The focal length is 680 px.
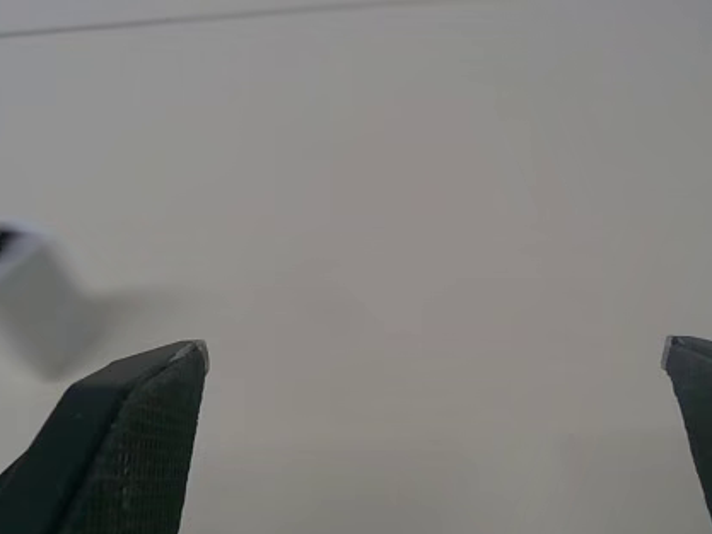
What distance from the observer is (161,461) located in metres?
0.081

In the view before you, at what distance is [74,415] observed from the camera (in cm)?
7.1

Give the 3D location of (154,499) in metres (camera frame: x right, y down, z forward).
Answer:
(-0.023, 0.027, 0.078)

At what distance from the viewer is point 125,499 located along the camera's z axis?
70mm

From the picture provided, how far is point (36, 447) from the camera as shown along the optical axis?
6.7 cm

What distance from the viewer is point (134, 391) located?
7.6 cm

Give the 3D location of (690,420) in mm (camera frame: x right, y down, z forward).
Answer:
(47, 22, 91)

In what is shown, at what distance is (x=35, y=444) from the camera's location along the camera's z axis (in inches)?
2.67

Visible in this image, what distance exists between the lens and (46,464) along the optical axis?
65 mm

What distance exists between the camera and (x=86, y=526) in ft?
0.205

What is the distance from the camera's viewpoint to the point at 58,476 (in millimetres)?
63
